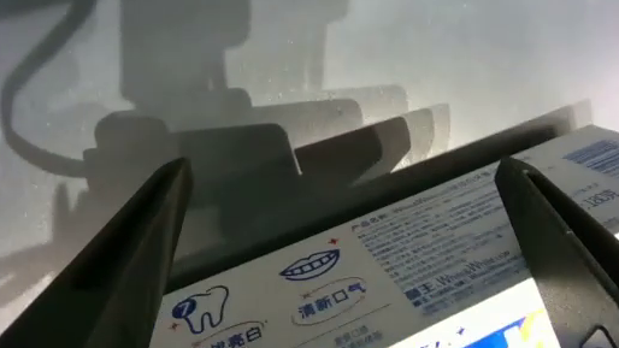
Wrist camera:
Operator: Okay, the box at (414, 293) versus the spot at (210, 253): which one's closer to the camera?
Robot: the box at (414, 293)
